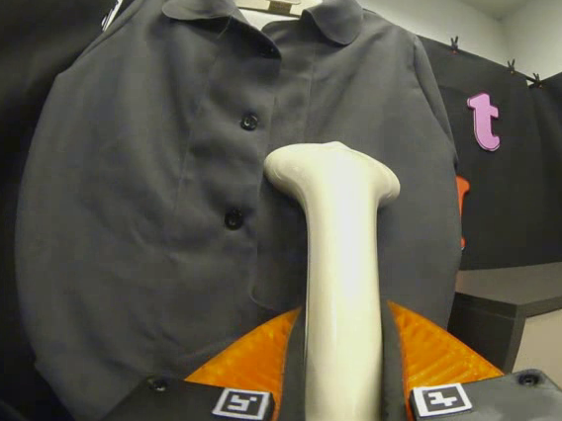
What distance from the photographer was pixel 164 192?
0.27 metres

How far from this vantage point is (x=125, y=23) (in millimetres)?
298

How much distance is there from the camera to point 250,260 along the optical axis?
261 mm

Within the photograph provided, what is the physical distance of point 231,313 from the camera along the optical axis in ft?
0.81

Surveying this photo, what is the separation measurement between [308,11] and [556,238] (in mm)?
1509

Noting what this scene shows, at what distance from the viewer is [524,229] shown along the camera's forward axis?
1.10 metres

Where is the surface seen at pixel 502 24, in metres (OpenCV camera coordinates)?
(1.906, -1.895, 1.918)

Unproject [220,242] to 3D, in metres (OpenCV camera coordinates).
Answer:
(-0.050, 0.031, 0.263)

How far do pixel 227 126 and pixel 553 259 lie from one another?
1536mm

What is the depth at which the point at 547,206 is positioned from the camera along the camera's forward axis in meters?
1.15

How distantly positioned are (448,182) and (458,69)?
123.5 cm

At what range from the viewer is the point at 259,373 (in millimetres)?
97

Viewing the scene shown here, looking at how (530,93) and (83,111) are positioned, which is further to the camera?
(530,93)

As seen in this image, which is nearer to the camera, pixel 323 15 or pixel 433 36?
pixel 323 15

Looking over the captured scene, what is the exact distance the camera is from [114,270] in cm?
24.3

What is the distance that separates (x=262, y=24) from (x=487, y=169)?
116.2 centimetres

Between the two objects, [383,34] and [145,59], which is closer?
[145,59]
